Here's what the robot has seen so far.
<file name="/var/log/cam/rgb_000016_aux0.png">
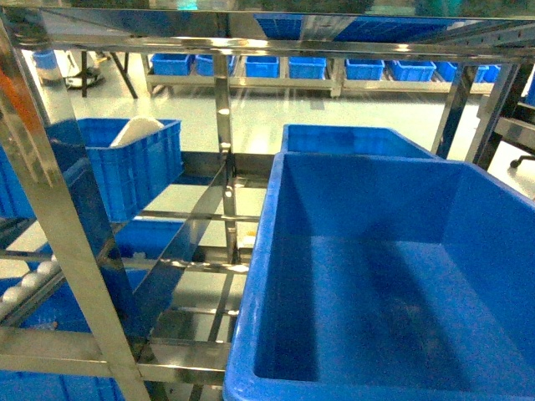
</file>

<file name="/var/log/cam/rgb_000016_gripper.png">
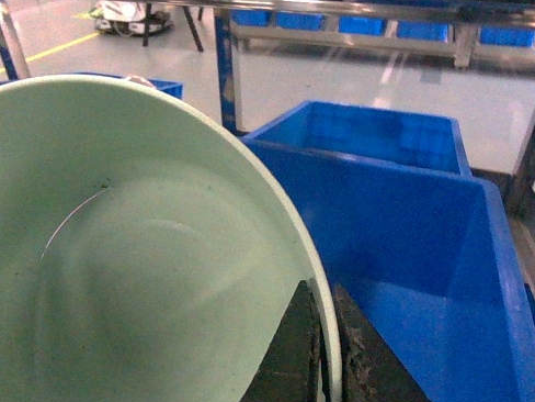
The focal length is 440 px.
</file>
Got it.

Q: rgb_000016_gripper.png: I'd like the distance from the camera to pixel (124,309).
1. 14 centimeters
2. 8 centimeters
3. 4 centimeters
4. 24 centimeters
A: 1.
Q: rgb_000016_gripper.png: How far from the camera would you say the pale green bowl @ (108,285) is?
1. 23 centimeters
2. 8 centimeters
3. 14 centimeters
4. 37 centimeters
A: 3.
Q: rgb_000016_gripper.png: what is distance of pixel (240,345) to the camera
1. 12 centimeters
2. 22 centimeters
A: 1.
